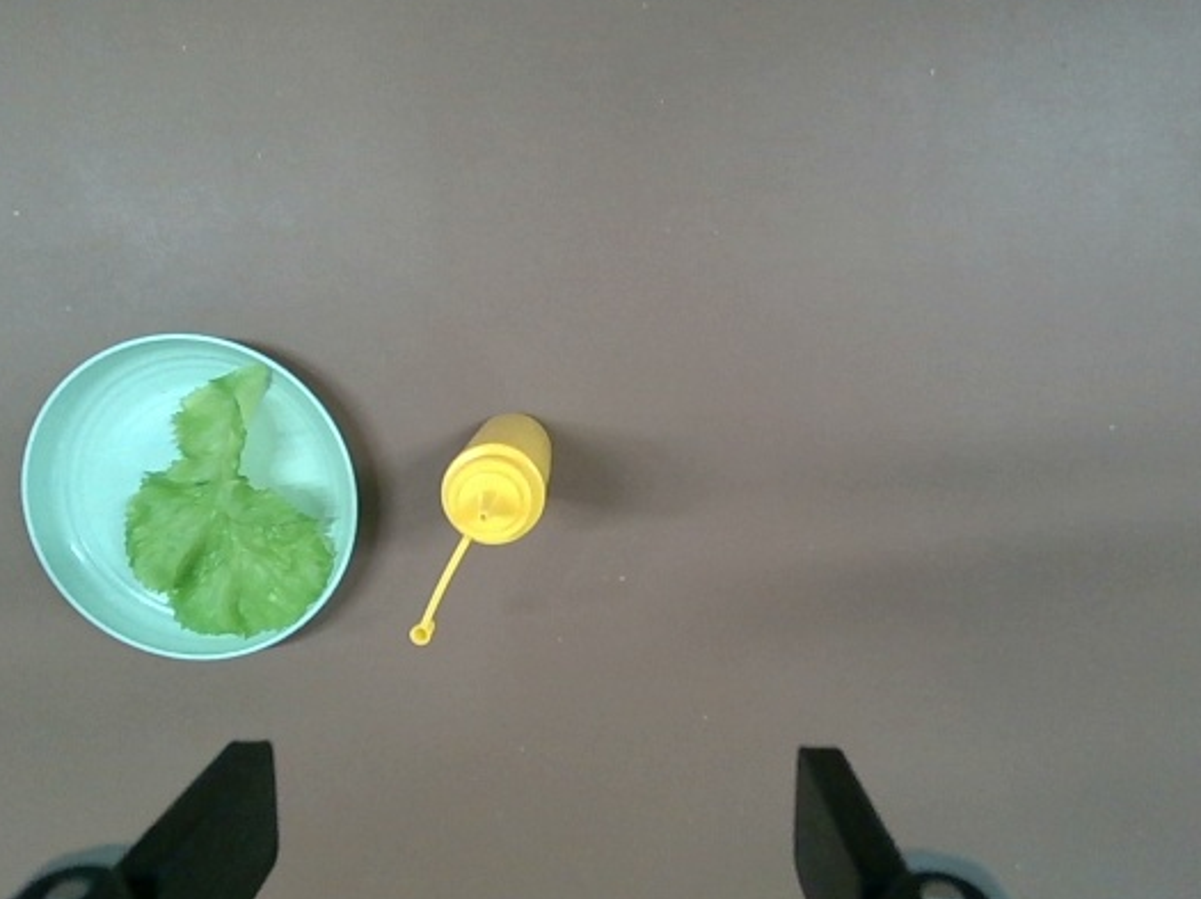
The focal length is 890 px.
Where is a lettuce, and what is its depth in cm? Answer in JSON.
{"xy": [220, 522], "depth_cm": 53.7}
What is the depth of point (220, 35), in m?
0.506
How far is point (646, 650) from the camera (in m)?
0.569
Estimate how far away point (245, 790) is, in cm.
13.7
